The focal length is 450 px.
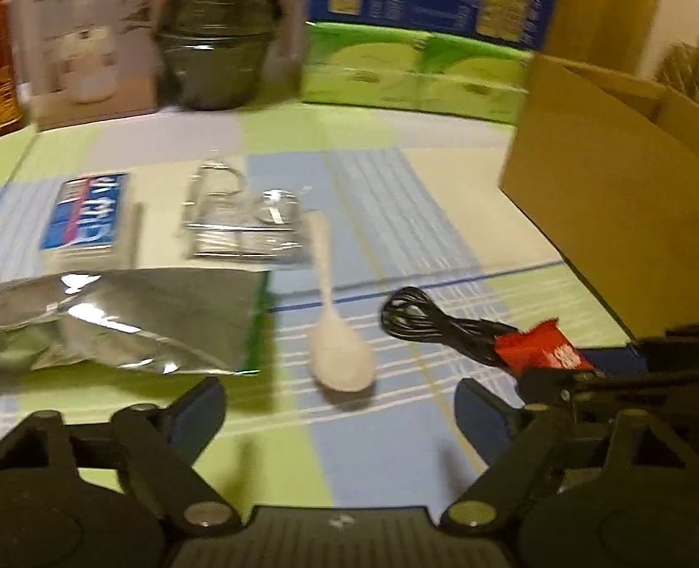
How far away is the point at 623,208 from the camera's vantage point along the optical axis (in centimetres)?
25.9

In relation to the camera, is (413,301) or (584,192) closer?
(413,301)

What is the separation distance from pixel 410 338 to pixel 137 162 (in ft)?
0.875

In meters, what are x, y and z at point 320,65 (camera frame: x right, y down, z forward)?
(-0.029, -0.226, 0.429)

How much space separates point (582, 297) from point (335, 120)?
0.955 feet

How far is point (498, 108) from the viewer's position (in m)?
0.486

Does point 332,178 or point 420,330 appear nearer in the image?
point 420,330

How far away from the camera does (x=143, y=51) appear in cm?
36.1

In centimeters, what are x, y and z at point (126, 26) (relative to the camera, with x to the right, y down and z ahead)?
(-20.8, -23.9, 33.5)

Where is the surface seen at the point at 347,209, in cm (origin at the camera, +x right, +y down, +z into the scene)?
(-0.2, -5.5, 33.0)

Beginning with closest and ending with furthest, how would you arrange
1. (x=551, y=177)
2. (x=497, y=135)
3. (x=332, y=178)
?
1. (x=551, y=177)
2. (x=332, y=178)
3. (x=497, y=135)

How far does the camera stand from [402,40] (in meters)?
0.420

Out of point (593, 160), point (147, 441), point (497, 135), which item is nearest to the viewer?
point (147, 441)

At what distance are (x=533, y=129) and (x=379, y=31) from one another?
0.644ft

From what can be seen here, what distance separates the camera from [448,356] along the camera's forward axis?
24.5 cm

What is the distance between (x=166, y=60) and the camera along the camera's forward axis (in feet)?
1.212

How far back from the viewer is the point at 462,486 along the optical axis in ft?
0.617

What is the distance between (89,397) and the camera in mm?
192

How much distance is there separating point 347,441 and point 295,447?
2.4 centimetres

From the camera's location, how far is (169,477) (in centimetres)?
7.0

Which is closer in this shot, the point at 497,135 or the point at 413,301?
the point at 413,301

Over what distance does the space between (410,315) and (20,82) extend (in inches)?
16.71
